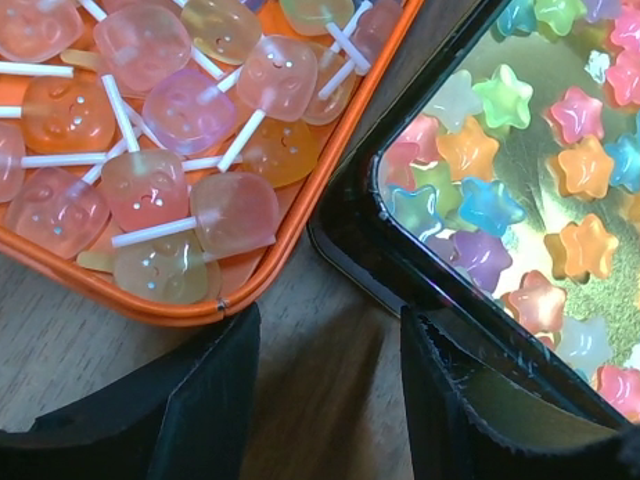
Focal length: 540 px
pixel (92, 345) distance from viewpoint (centimetres): 13.9
depth at pixel (27, 133) (centimetres): 13.4
pixel (141, 296) depth from viewpoint (centimetres): 13.0
pixel (492, 58) distance from viewpoint (centimetres): 17.6
pixel (150, 368) camera distance (centimetres): 9.9
